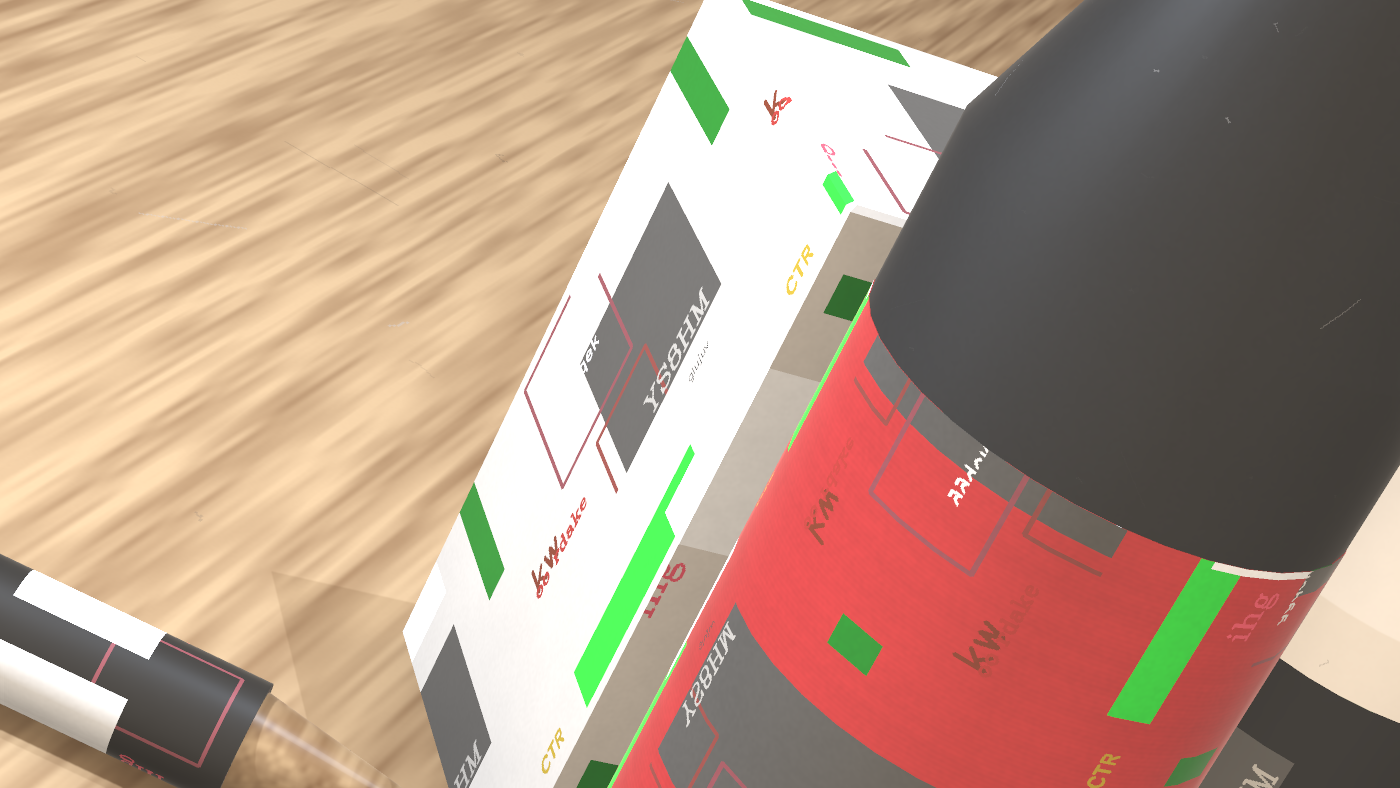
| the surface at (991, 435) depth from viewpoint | 31.2 centimeters |
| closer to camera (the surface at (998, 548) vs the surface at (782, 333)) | the surface at (998, 548) |
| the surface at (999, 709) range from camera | 32.0 centimeters |
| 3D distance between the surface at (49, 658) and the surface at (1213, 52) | 17.6 centimeters |
